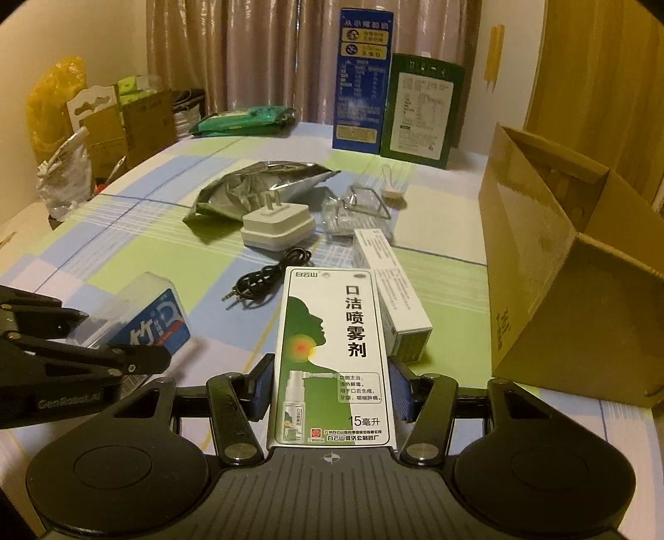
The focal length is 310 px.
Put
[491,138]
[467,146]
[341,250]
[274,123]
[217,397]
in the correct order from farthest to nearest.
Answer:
1. [467,146]
2. [491,138]
3. [274,123]
4. [341,250]
5. [217,397]

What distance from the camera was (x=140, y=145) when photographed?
979 mm

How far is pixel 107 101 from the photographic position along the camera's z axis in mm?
1025

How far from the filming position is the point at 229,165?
0.475m

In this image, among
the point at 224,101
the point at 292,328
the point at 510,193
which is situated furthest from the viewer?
the point at 224,101

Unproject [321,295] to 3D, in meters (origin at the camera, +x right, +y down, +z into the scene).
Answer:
(-0.004, 0.004, 0.157)

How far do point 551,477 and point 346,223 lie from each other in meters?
0.301

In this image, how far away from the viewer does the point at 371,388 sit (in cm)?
12.1

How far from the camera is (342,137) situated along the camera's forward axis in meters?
0.528

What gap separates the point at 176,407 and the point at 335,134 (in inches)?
21.85

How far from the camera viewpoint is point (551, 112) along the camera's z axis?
0.487 m

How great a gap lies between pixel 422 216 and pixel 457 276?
0.376ft

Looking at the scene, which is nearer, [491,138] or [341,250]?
[341,250]

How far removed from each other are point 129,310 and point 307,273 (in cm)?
11.1

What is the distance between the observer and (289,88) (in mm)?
1279

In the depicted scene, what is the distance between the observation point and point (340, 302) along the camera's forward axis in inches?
6.04

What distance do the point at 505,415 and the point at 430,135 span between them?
1.716 feet

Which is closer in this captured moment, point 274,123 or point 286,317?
point 286,317

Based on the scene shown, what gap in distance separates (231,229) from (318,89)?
1.304 meters

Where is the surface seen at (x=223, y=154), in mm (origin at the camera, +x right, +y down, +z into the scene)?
(-198, -246, 515)

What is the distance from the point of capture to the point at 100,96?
97.1 centimetres

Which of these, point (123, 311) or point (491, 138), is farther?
point (491, 138)

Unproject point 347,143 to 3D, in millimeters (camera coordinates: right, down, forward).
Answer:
(33, -267, 533)
